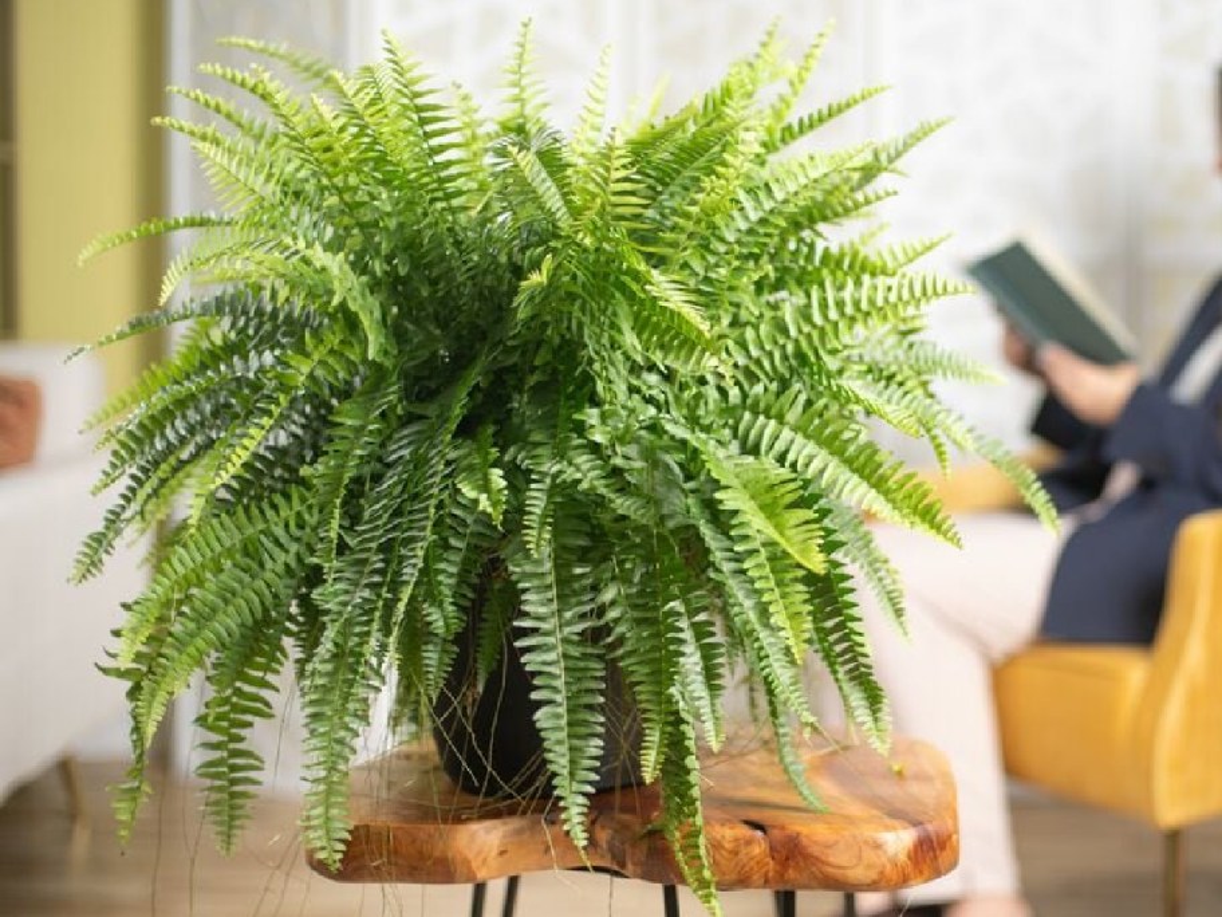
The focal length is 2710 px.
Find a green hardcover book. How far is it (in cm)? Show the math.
Position in the image: (1051, 303)
Opposite edges: (982, 258), (1132, 358)
Span in pixels = √((1132 - 982)² + (358 - 258)²) = 180 px
Real span ≈ 21.1 cm
Distance from the camera = focal length · real span / span in pixels = 2710 · 21.1 / 180 = 317.7 cm
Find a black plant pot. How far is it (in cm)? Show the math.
Position in the image: (511, 732)
Opposite edges: (433, 711), (637, 751)
Span in pixels = √((637 - 433)² + (751 - 711)²) = 208 px
Real span ≈ 15.6 cm
Distance from the camera = focal length · real span / span in pixels = 2710 · 15.6 / 208 = 203.2 cm
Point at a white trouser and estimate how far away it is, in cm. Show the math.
Position in the image: (958, 669)
Opposite edges: (961, 897), (964, 516)
Span in pixels = √((964 - 961)² + (897 - 516)²) = 381 px
Real span ≈ 43.8 cm
Distance from the camera = focal length · real span / span in pixels = 2710 · 43.8 / 381 = 311.5 cm
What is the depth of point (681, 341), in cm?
193.4
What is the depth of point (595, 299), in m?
1.942
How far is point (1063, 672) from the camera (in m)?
3.102
